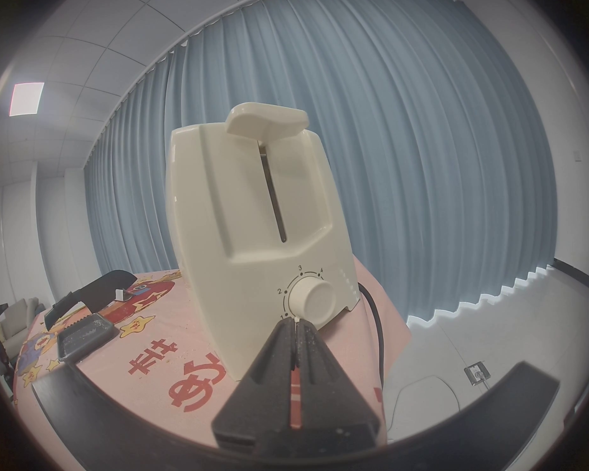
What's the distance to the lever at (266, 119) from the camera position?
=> 80 mm.
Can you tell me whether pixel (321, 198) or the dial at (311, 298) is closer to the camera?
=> The dial at (311, 298).
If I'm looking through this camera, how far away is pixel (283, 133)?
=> 94 mm.
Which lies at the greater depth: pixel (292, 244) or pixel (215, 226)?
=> Pixel (292, 244).
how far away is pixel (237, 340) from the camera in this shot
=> 81 mm.
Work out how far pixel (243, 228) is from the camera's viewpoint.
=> 88 mm.
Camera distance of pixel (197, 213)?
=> 74 mm.
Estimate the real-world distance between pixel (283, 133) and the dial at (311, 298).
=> 103 mm.
